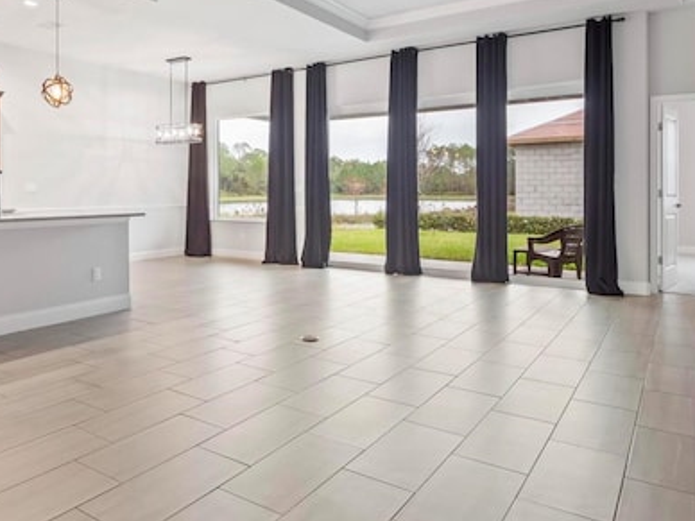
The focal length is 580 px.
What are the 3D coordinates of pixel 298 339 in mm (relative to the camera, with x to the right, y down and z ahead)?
(-423, 626, 4736)

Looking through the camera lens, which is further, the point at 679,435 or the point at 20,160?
the point at 20,160

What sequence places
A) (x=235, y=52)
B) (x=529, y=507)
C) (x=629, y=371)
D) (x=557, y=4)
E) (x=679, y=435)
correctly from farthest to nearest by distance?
(x=235, y=52), (x=557, y=4), (x=629, y=371), (x=679, y=435), (x=529, y=507)

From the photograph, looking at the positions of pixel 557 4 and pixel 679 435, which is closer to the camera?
pixel 679 435

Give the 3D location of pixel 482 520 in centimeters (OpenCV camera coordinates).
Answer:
(47, 93, 230)

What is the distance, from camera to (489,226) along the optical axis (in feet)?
25.3

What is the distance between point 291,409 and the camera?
3.25 metres

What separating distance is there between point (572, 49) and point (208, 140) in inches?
235

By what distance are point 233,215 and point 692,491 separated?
341 inches

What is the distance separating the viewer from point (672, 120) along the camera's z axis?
749 centimetres

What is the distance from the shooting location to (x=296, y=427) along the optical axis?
9.91 feet

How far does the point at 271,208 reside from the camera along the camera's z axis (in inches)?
370

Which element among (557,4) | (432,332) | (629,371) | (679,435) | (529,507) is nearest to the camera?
(529,507)

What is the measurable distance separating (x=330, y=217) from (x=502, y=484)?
671 cm

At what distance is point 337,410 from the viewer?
326 centimetres

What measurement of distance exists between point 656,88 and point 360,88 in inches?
148

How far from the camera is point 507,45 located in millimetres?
7486

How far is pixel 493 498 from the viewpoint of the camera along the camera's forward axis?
2.46 meters

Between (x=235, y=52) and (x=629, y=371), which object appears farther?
(x=235, y=52)

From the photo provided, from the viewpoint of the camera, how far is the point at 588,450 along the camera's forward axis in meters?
2.96

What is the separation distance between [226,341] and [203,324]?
59cm

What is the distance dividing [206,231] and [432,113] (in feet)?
14.5

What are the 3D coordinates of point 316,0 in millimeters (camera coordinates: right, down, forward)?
(-369, -2973, 6373)
